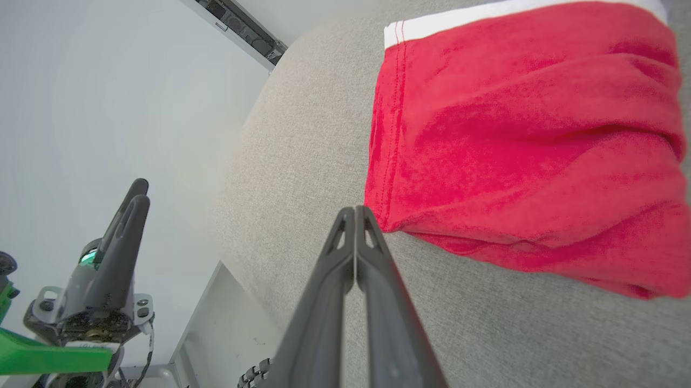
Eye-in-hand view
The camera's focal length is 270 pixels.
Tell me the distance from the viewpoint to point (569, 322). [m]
It's roughly 0.129 m from the lens.
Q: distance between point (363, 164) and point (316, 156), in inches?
It comes to 3.1 in.
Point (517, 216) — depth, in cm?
Maybe 12.1 cm.
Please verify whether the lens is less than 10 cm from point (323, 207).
no
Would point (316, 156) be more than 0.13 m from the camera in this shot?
yes
